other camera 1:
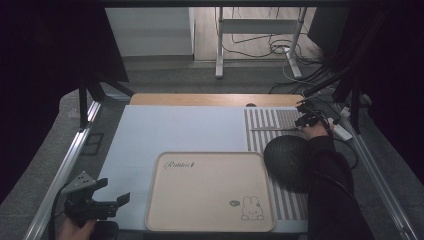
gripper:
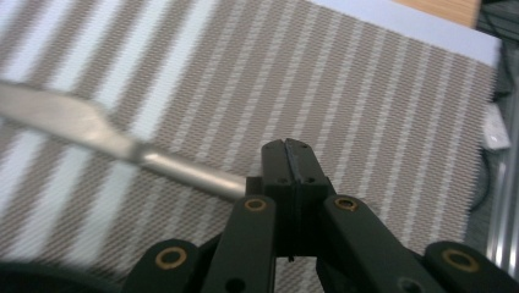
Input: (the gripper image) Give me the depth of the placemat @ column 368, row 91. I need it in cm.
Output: 13.5
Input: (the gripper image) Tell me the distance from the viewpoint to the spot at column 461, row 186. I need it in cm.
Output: 12.9
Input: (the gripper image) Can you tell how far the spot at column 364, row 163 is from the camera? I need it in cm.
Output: 12.8
